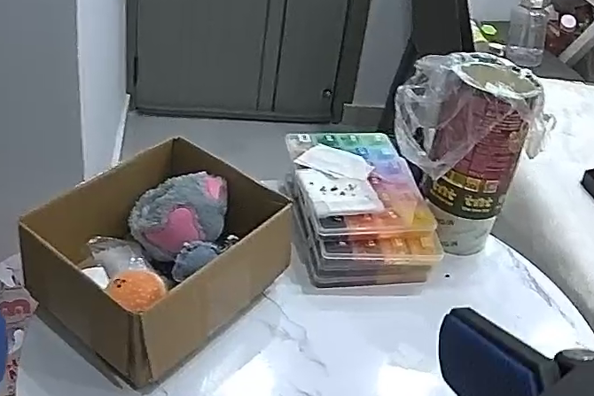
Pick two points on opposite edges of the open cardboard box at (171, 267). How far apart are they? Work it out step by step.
Actual size ≈ 18.5 cm
Edge pixels: (95, 177), (224, 330)
Size in the image = √((224 - 95)² + (330 - 177)²) = 200 px
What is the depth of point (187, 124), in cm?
223.9
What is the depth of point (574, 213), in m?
1.181
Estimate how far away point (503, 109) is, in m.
0.590
